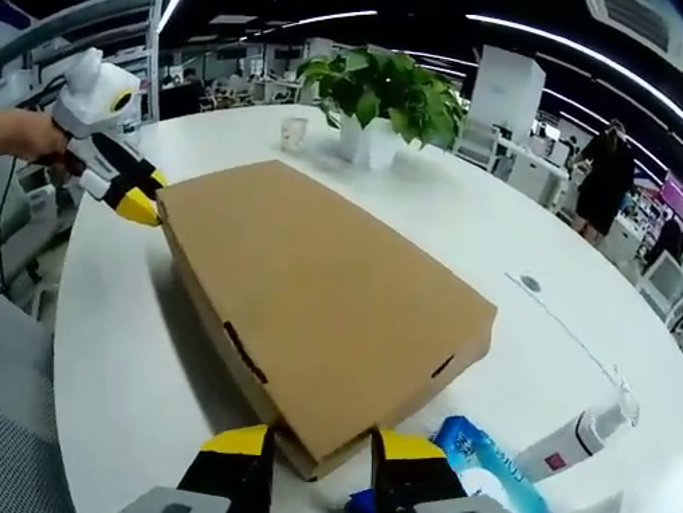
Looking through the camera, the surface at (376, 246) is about 0.194 m away.
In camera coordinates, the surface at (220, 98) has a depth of 4.453 m.
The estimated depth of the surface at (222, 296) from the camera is 0.141 m.
